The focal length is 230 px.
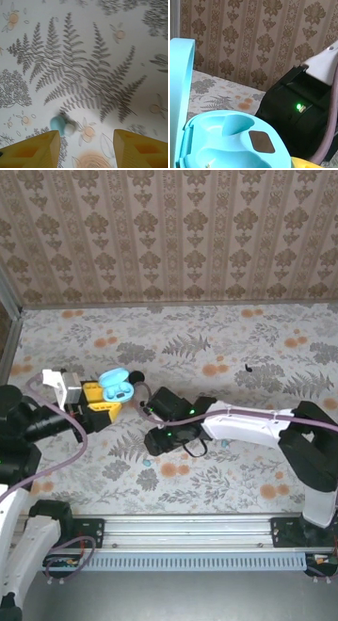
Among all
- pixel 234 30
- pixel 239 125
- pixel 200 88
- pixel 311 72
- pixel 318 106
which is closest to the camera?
pixel 239 125

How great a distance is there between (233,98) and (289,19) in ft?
1.07

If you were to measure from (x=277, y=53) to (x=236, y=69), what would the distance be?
0.607 feet

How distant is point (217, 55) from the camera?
3.114ft

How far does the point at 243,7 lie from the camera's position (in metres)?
0.83

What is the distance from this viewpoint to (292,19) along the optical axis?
31.34 inches

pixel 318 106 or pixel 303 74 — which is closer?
pixel 318 106

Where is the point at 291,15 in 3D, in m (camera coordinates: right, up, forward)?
(0.124, 0.229, 0.791)

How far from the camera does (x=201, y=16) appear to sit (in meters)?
0.90

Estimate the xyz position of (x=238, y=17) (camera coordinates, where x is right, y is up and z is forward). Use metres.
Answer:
(-0.058, 0.244, 0.856)

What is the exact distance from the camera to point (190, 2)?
2.944 ft

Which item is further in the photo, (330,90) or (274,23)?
(274,23)

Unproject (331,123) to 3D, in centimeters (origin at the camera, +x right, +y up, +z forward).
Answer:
(6.7, -3.4, 20.8)

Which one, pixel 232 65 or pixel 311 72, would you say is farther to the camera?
pixel 232 65

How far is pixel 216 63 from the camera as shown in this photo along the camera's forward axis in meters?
0.96

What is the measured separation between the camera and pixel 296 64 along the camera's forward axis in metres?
0.85

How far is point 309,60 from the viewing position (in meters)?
0.27

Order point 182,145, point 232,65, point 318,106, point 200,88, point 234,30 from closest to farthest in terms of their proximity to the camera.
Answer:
1. point 182,145
2. point 318,106
3. point 200,88
4. point 234,30
5. point 232,65

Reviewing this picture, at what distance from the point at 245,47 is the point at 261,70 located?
107 mm

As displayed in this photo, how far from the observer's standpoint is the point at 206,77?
0.89 meters

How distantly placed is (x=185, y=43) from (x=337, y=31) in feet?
2.51

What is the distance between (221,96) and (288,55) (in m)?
0.28

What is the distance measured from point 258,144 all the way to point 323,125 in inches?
5.75
